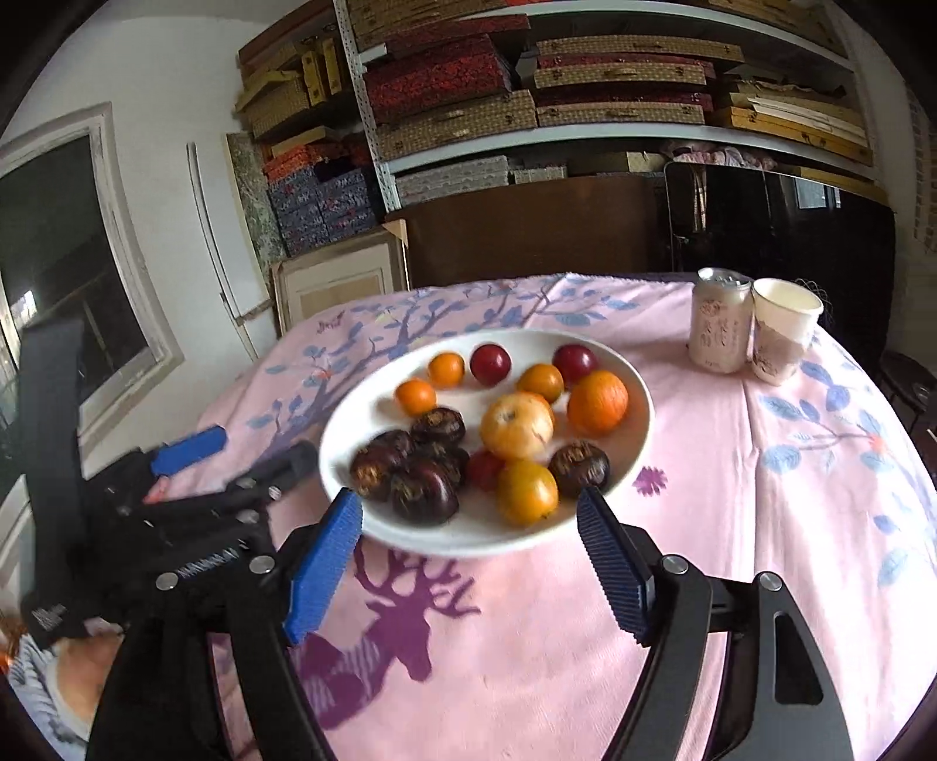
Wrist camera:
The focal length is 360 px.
How wide do my fingers need to spread to hold the round orange seen at (597, 408)?
[A] 94 mm
[B] 67 mm
[C] 34 mm
[D] 47 mm
Answer: [D] 47 mm
Please determine how far apart the white plate seen at (369, 410) and the round orange seen at (597, 408) are.
[A] 92 mm
[B] 202 mm
Answer: [B] 202 mm
